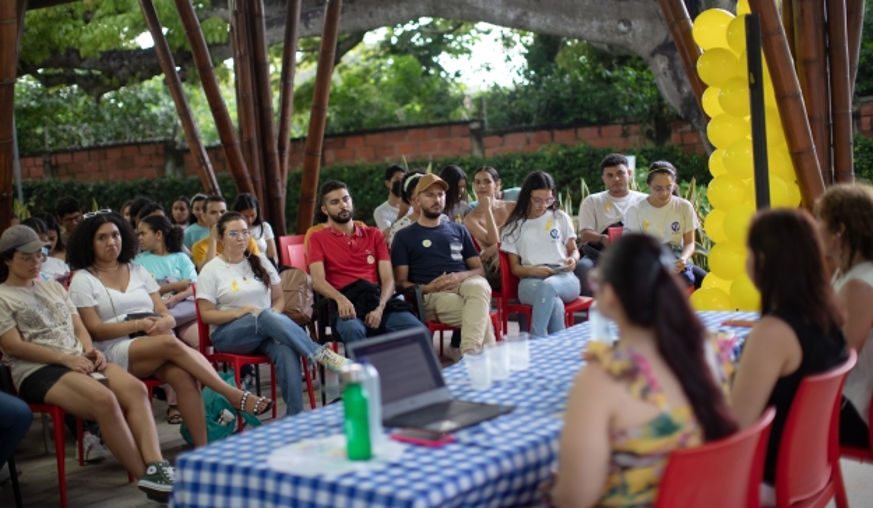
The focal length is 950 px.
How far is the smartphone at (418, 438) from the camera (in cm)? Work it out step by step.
Edge pixels: (390, 433), (452, 441)
True size parallel to the image plane ≈ 14.7 cm
Size in the image = √((452 - 390)² + (441 - 433)²) = 63 px
Depth = focal length · true size / size in the image = 950 · 14.7 / 63 = 221.7 cm
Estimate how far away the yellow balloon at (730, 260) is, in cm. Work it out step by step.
Edge pixels: (708, 260), (745, 260)
True size parallel to the image plane ≈ 19.1 cm
Size in the image = 745 - 708 = 37 px
Depth = focal length · true size / size in the image = 950 · 19.1 / 37 = 490.4 cm
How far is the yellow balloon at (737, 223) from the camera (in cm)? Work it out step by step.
Edge pixels: (746, 202), (733, 242)
True size parallel to the image plane ≈ 21.1 cm
Size in the image = √((746 - 733)² + (242 - 202)²) = 42 px
Depth = focal length · true size / size in the image = 950 · 21.1 / 42 = 477.3 cm
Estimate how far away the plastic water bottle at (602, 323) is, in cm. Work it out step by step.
Edge pixels: (595, 301), (598, 341)
True size parallel to the image plane ≈ 13.8 cm
Size in the image = √((598 - 595)² + (341 - 301)²) = 40 px
Depth = focal length · true size / size in the image = 950 · 13.8 / 40 = 327.8 cm
